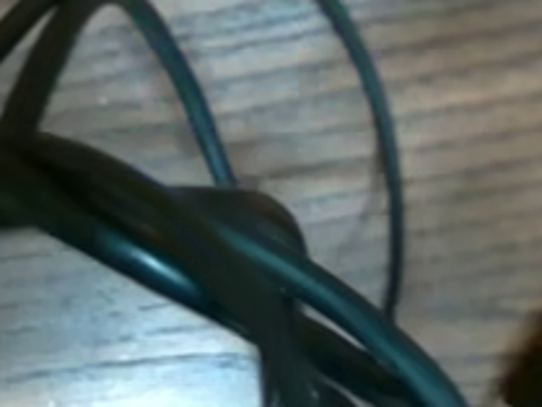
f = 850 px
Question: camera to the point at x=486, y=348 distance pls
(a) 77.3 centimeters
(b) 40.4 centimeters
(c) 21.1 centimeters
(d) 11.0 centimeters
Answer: c

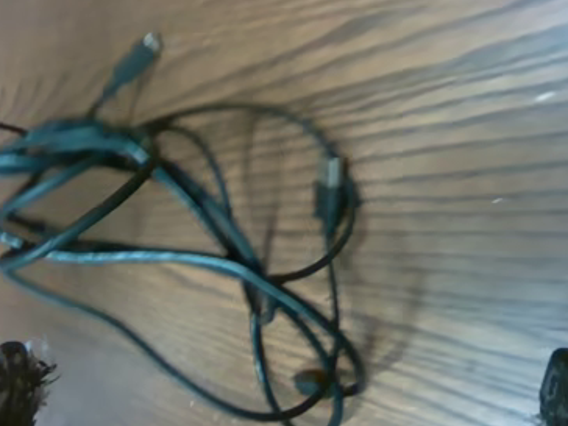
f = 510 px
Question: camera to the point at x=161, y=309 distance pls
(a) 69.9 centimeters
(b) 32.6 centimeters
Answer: b

